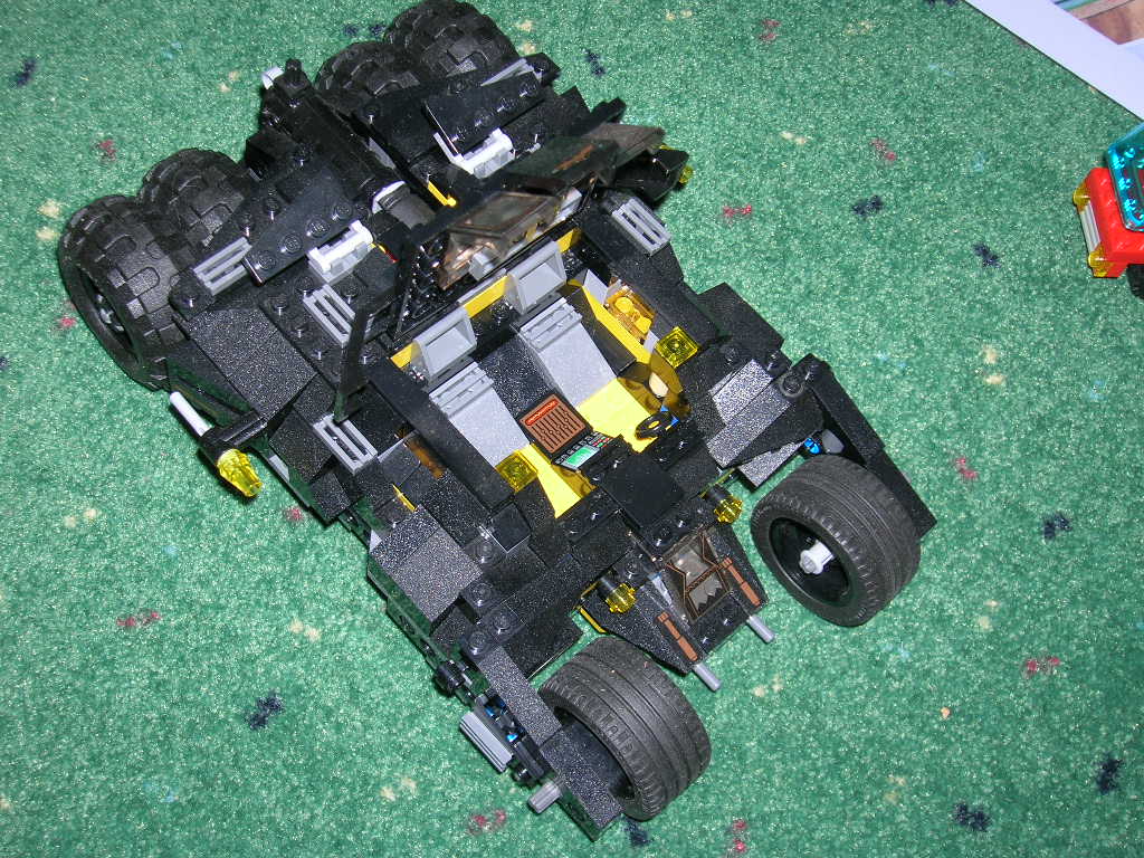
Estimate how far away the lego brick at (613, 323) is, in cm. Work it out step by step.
Edge pixels: (570, 280), (649, 363)
Real size ≈ 3.1 cm
Size in pixels = sqrt((649 - 570)^2 + (363 - 280)^2) = 115 px
Focal length ≈ 1520 px
Distance from the camera = focal length * real size / size in pixels = 1520 * 3.1 / 115 = 41.0 cm
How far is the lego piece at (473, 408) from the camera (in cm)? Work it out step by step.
Edge pixels: (452, 376), (510, 455)
Real size ≈ 2.7 cm
Size in pixels = sqrt((510 - 452)^2 + (455 - 376)^2) = 98 px
Distance from the camera = focal length * real size / size in pixels = 1520 * 2.7 / 98 = 41.9 cm
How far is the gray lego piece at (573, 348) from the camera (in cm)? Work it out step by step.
Edge pixels: (539, 313), (599, 391)
Real size ≈ 2.8 cm
Size in pixels = sqrt((599 - 539)^2 + (391 - 313)^2) = 98 px
Distance from the camera = focal length * real size / size in pixels = 1520 * 2.8 / 98 = 43.4 cm
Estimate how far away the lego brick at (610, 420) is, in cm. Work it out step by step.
Edge pixels: (597, 390), (643, 449)
Real size ≈ 2.1 cm
Size in pixels = sqrt((643 - 597)^2 + (449 - 390)^2) = 75 px
Distance from the camera = focal length * real size / size in pixels = 1520 * 2.1 / 75 = 42.6 cm
